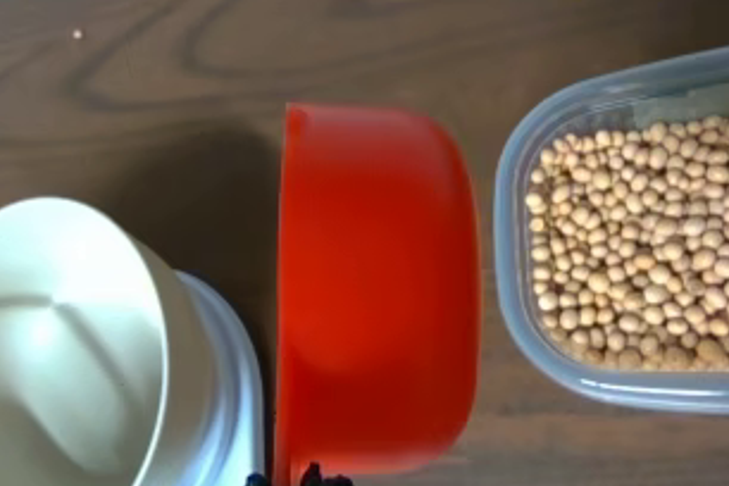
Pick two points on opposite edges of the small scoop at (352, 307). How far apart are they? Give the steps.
Actual span: about 2.6 cm
Opposite edges: (279, 305), (480, 311)
Span in pixels = sqrt((480 - 279)^2 + (311 - 305)^2) = 201 px
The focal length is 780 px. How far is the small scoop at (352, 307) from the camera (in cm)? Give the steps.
Distance from the camera = focal length * actual span / span in pixels = 780 * 2.6 / 201 = 10.1 cm
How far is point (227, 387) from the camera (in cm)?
37.6
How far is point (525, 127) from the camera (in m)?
0.286
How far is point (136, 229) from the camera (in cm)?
46.5
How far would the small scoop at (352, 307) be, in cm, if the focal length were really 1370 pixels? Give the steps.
Distance from the camera = focal length * actual span / span in pixels = 1370 * 2.6 / 201 = 17.7 cm
